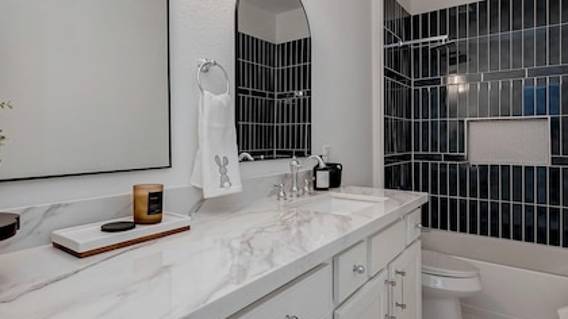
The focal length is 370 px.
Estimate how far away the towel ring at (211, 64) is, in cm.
134.0
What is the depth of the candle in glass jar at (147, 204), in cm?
100.1
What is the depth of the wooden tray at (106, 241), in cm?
87.2
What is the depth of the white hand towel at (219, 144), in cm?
129.9
